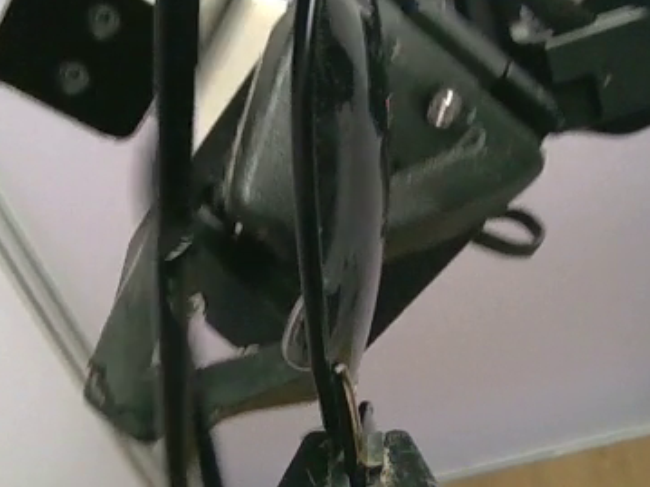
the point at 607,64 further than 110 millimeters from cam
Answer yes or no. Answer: yes
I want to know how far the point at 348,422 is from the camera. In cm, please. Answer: 8.6 centimeters
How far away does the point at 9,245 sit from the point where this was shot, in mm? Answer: 835 millimeters
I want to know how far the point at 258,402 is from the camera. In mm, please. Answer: 148 millimeters
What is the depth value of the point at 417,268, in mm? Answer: 179 millimeters
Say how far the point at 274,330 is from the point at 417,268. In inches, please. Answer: 1.5 inches
